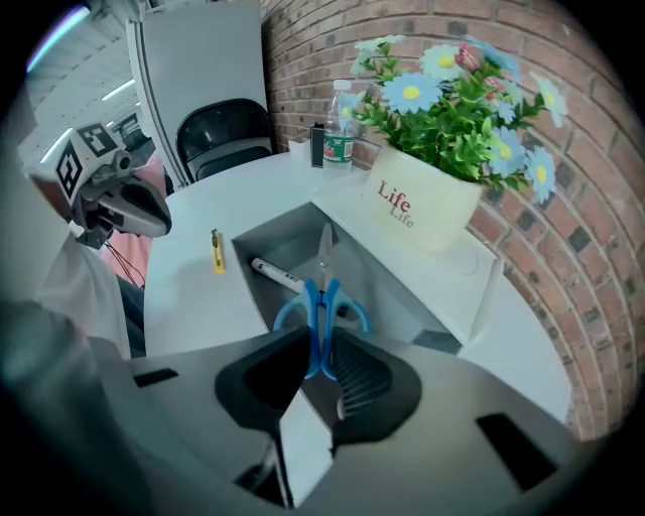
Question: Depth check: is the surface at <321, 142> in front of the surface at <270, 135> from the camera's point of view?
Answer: yes

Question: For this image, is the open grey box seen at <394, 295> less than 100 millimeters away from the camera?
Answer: no

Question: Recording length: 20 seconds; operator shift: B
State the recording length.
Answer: 20 seconds

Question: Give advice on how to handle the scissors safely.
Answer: Hold them by the blue handles, and keep the blades closed and pointed away from people.

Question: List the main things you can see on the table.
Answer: There is a pot of artificial-looking flowers, a plastic bottle, an open grey box with a pen in it, and a small yellow tool.

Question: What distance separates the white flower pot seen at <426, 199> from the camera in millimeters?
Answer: 132

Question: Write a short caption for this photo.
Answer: Gripper holding scissors over an open box

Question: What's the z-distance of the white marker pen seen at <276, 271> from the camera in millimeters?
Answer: 179

